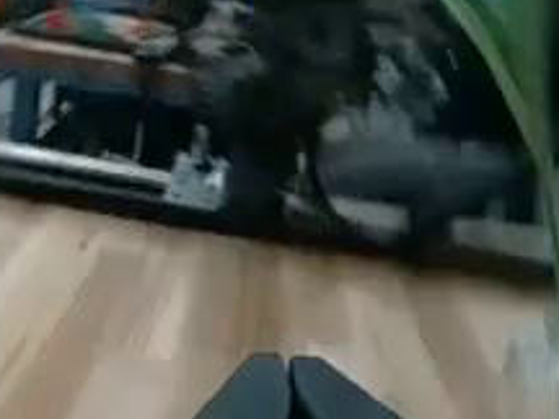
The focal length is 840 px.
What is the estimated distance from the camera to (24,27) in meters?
1.901

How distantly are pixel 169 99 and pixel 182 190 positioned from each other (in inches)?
39.59

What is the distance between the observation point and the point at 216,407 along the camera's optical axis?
8.6 cm

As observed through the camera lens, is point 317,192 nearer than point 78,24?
Yes

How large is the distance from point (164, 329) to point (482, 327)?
0.860 ft

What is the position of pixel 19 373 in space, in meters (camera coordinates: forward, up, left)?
(0.465, -0.094, 0.148)

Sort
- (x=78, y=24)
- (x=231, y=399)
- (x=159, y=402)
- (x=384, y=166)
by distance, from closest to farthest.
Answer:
(x=231, y=399), (x=159, y=402), (x=384, y=166), (x=78, y=24)

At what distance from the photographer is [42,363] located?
0.483 metres

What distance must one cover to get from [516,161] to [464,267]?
0.106 m

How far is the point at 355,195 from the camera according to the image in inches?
30.48

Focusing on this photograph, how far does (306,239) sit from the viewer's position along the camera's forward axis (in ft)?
2.534

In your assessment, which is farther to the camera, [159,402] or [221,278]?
[221,278]

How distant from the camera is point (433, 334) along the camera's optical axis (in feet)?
2.080

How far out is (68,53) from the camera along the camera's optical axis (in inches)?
68.68

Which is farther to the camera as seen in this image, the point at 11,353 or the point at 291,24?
the point at 291,24

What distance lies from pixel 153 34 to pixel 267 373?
6.589 ft

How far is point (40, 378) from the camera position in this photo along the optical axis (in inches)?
18.34

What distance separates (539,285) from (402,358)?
0.254 meters

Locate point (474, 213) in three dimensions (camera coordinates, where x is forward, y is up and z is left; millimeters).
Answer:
(763, -4, -173)

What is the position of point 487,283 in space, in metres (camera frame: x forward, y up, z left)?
(0.766, -0.067, -0.186)

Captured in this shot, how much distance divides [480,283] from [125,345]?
1.199 feet

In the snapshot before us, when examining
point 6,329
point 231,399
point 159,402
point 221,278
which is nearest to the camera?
point 231,399

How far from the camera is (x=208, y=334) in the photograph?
1.839ft
